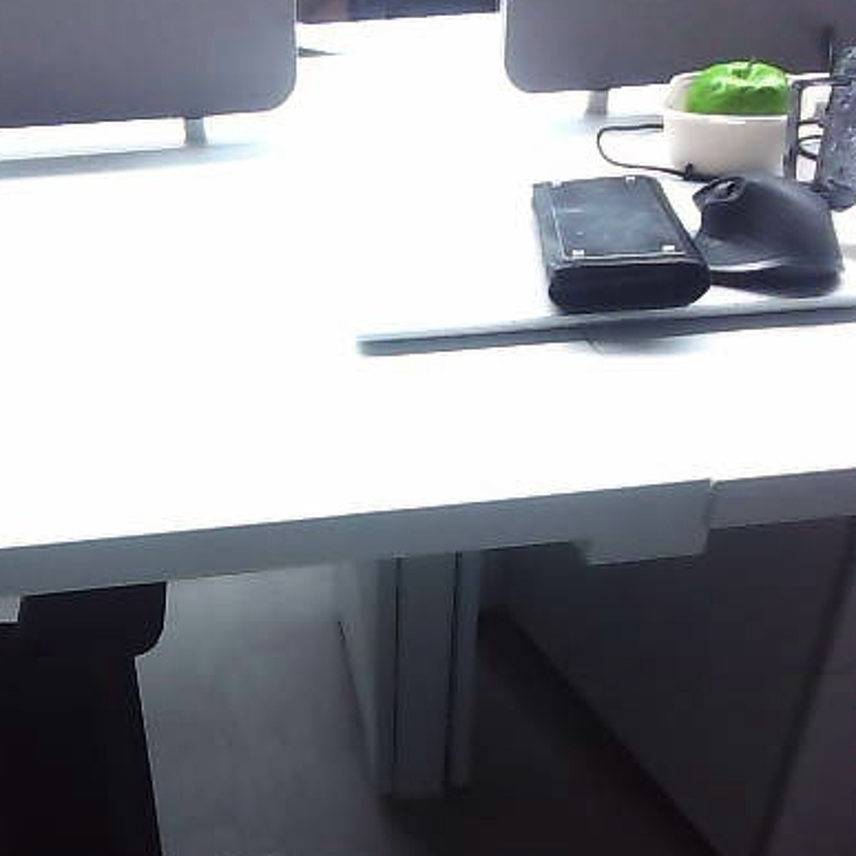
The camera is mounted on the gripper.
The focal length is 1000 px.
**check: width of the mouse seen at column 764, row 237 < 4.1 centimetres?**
nope

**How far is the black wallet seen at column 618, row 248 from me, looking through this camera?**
57.0 centimetres

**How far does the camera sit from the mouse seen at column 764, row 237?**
59.1 centimetres

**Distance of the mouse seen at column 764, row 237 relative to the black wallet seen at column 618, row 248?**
9.4 centimetres

